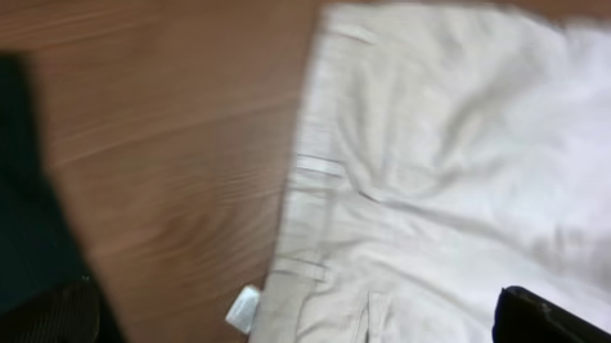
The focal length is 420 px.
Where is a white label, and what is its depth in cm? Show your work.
Location: (243, 307)
Endpoints: (236, 326), (256, 287)
Size in pixels = √((256 − 236)² + (326 − 287)²) = 44 px
True size ≈ 4.1 cm
Distance from the camera = focal length × true size ÷ size in pixels = 420 × 4.1 ÷ 44 = 39.1 cm
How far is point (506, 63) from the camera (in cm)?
45.2
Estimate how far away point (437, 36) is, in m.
0.454
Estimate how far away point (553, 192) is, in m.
0.432
